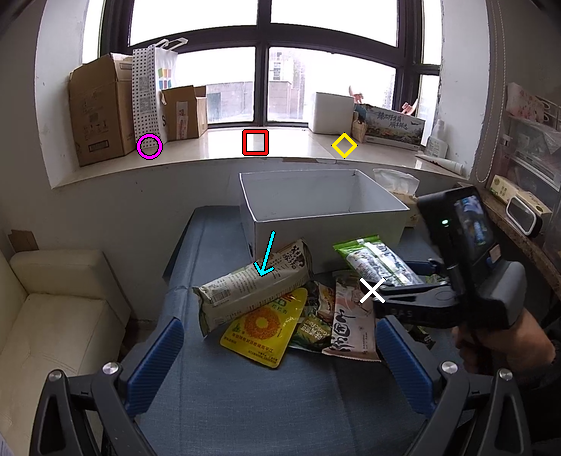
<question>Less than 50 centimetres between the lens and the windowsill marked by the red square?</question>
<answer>Nope.</answer>
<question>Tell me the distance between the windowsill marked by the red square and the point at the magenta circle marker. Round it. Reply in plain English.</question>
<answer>Best guess: 40 centimetres.</answer>
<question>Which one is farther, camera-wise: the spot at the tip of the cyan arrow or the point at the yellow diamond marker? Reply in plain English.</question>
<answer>The farther one is the point at the yellow diamond marker.</answer>
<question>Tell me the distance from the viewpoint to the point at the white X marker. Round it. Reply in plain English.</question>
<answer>About 24 centimetres.</answer>
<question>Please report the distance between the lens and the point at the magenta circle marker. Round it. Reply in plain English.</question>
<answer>That's 73 centimetres.</answer>
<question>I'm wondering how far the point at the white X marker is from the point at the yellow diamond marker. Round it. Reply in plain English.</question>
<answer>65 centimetres or so.</answer>
